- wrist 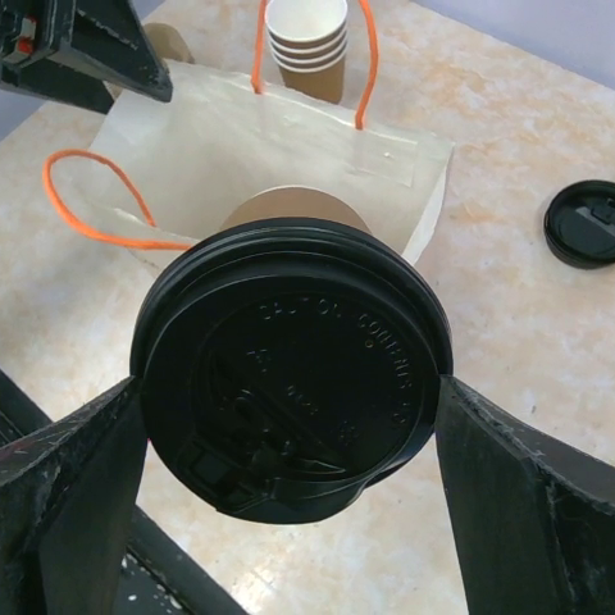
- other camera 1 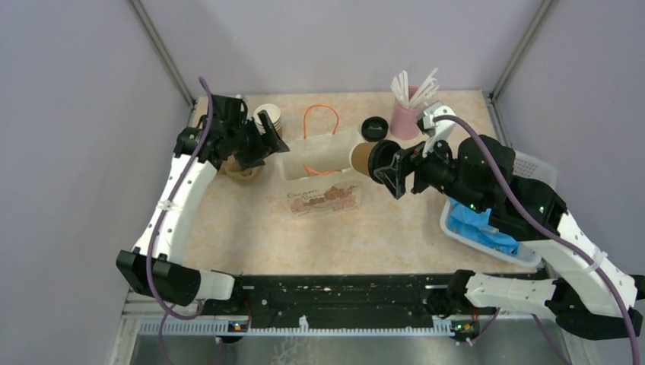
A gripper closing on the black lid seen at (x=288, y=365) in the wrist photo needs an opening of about 8.3 cm.
